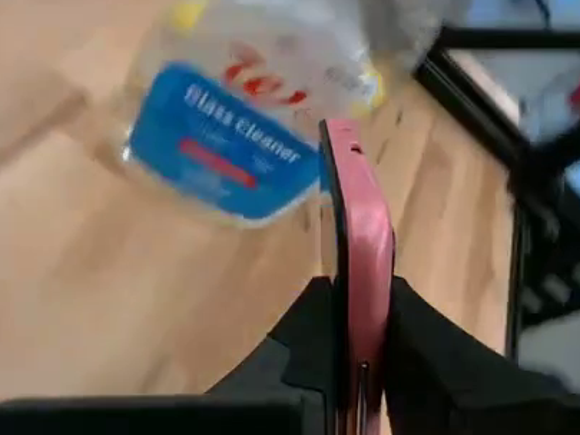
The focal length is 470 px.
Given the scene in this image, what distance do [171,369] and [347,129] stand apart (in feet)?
0.558

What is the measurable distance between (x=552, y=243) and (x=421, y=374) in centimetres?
60.0

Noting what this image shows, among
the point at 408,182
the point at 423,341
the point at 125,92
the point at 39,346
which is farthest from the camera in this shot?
the point at 408,182

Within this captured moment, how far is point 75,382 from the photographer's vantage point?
0.688ft

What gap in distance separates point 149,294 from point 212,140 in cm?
8.7

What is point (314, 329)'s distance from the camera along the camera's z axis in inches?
3.02

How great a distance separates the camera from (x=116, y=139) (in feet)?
0.901

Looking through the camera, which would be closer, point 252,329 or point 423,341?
point 423,341

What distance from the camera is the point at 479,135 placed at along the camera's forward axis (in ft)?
1.795

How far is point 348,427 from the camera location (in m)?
0.090

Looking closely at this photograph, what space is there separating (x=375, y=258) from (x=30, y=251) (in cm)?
19.7

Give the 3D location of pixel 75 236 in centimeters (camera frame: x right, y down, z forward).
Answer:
(-10.7, 1.0, 23.8)

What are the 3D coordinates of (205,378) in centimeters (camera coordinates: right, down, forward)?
(-4.4, 8.5, 24.5)

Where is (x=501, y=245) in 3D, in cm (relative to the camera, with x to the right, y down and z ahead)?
(22.9, 3.0, 48.7)

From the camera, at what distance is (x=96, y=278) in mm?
235

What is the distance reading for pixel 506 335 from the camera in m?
0.412

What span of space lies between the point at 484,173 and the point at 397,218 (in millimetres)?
201

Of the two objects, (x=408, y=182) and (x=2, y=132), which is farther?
(x=408, y=182)

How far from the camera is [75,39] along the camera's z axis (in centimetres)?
28.9

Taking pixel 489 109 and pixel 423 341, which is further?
pixel 489 109

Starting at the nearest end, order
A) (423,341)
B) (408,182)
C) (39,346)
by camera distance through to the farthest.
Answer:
(423,341), (39,346), (408,182)

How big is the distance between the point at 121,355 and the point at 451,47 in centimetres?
42.9

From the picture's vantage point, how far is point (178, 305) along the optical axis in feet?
0.833
